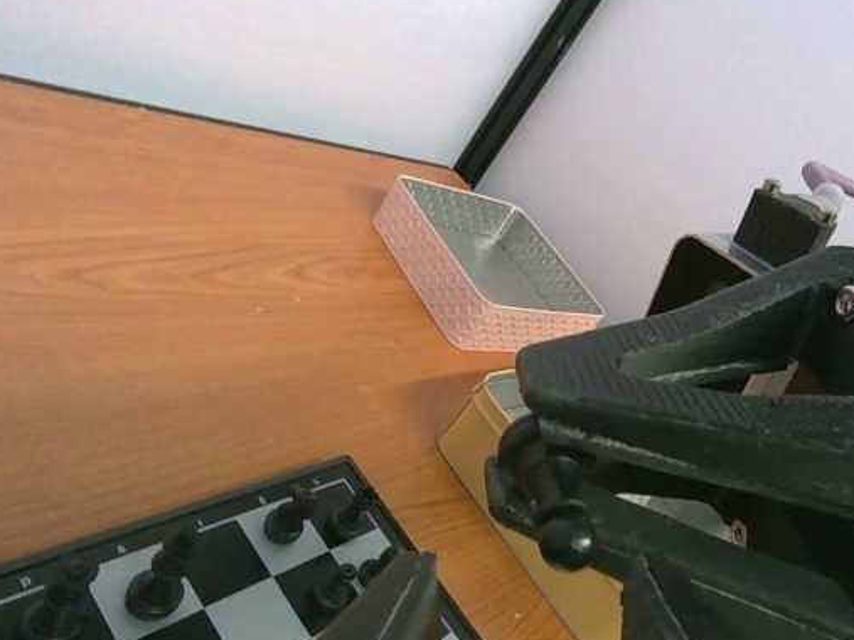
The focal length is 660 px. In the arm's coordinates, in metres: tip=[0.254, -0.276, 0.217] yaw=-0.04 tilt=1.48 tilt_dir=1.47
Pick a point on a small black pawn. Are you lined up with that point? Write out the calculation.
Small black pawn: pixel (155, 590)
Going straight down, the gripper lands at: (532, 598)
Error right in the picture: about -0.049 m
Error up in the picture: about 0.095 m
Picture right, in the arm's axes = (cos(yaw), sin(yaw)) = (cos(-0.04), sin(-0.04)) = (0.999, -0.040)
Picture up, in the arm's axes = (-sin(yaw), cos(yaw)) = (0.040, 0.999)
Move = error right * picture right + error up * picture up = -0.049 * (0.999, -0.040) + 0.095 * (0.040, 0.999) = (-0.045, 0.097) m
New position = tip + move = (0.254, -0.276) + (-0.045, 0.097) = (0.209, -0.179) m
Distance to move = sqrt((-0.045)^2 + 0.097^2) = 0.107 m
Lined up (within 0.02 m)? 0.107 >= 0.02, so no
